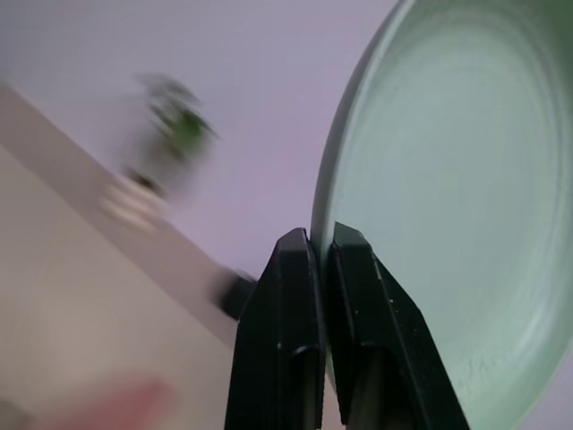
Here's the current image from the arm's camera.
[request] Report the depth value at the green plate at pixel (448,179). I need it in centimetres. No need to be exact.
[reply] 13
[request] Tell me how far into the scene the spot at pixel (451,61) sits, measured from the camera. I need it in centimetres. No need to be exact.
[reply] 13
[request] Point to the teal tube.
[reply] no teal tube in view
